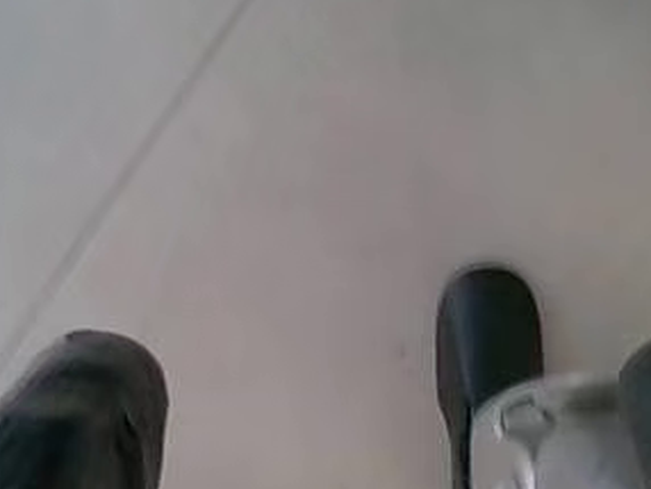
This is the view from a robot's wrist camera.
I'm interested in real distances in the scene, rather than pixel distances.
Q: How far do you reckon the point at (92,410) is from the point at (48,255)?
A: 0.588 metres
Q: How far do you reckon the point at (581,67) is from the point at (365,28)?
A: 0.144 metres
Q: How far do you reckon the point at (481,351) is from the point at (114,1)?
A: 0.340 metres
Q: Tell me the distance from the viewpoint to the point at (365,28).
A: 0.626 metres
